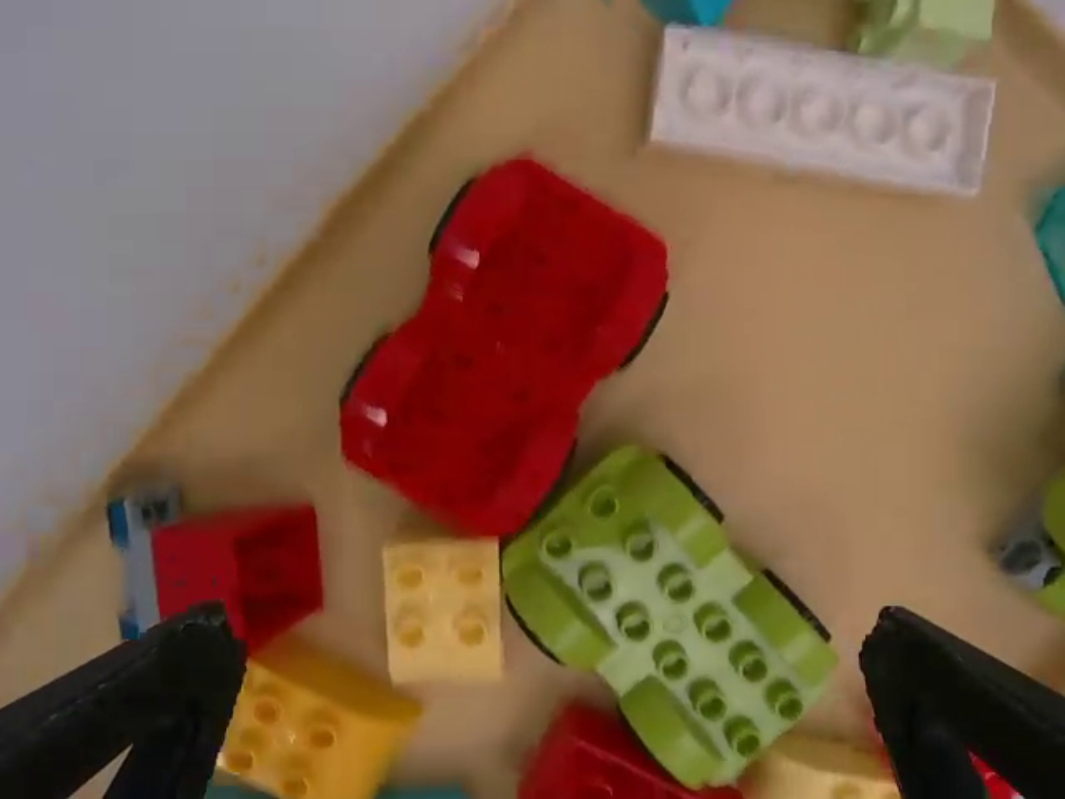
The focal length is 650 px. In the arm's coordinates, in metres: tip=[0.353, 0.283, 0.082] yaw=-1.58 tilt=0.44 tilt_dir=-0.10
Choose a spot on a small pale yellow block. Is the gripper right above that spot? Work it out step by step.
Small pale yellow block: at (443, 608)
Spot straight below the gripper: (535, 523)
Gap right in the picture ~ -0.027 m
Gap up in the picture ~ -0.025 m
Picture right, in the arm's axes = (cos(yaw), sin(yaw)) = (cos(-1.58), sin(-1.58)) = (-0.009, -1.000)
Picture up, in the arm's axes = (-sin(yaw), cos(yaw)) = (1.000, -0.009)
Move = gap right * picture right + gap up * picture up = -0.027 * (-0.009, -1.000) + (-0.025) * (1.000, -0.009) = (-0.025, 0.027) m
Goal = tip + move = (0.353, 0.283) + (-0.025, 0.027) = (0.328, 0.310) m
Length of the move = sqrt((-0.025)**2 + 0.027**2) = 0.037 m
Lined up (within 0.02 m)? 0.037 >= 0.02, so no
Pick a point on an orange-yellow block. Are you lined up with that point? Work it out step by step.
Orange-yellow block: at (315, 726)
Spot straight below the gripper: (535, 523)
Gap right in the picture ~ -0.063 m
Gap up in the picture ~ -0.059 m
Picture right, in the arm's axes = (cos(yaw), sin(yaw)) = (cos(-1.58), sin(-1.58)) = (-0.009, -1.000)
Picture up, in the arm's axes = (-sin(yaw), cos(yaw)) = (1.000, -0.009)
Move = gap right * picture right + gap up * picture up = -0.063 * (-0.009, -1.000) + (-0.059) * (1.000, -0.009) = (-0.058, 0.064) m
Goal = tip + move = (0.353, 0.283) + (-0.058, 0.064) = (0.295, 0.347) m
Length of the move = sqrt((-0.058)**2 + 0.064**2) = 0.086 m
Lined up (within 0.02 m)? 0.086 >= 0.02, so no
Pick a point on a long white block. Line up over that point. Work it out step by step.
Long white block: at (819, 109)
Spot straight below the gripper: (535, 523)
Gap right in the picture ~ 0.080 m
Gap up in the picture ~ 0.116 m
Picture right, in the arm's axes = (cos(yaw), sin(yaw)) = (cos(-1.58), sin(-1.58)) = (-0.009, -1.000)
Picture up, in the arm's axes = (-sin(yaw), cos(yaw)) = (1.000, -0.009)
Move = gap right * picture right + gap up * picture up = 0.080 * (-0.009, -1.000) + 0.116 * (1.000, -0.009) = (0.115, -0.081) m
Goal = tip + move = (0.353, 0.283) + (0.115, -0.081) = (0.468, 0.202) m
Length of the move = sqrt(0.115**2 + (-0.081)**2) = 0.141 m
Lined up already (within 0.02 m)? 0.141 >= 0.02, so no
